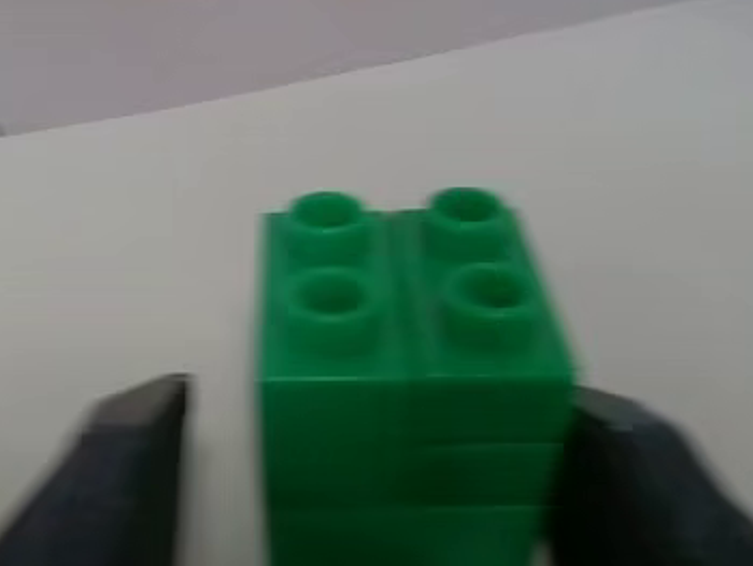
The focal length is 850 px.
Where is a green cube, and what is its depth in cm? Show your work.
Position in the image: (409, 405)
Opposite edges: (259, 401), (575, 396)
Apparent span = √((575 − 259)² + (401 − 396)²) = 316 px
Physical span ≈ 3.0 cm
Distance = focal length × physical span ÷ apparent span = 850 × 3.0 ÷ 316 = 8.1 cm
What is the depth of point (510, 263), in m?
0.088
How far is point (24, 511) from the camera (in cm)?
7.6
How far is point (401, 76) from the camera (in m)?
0.216
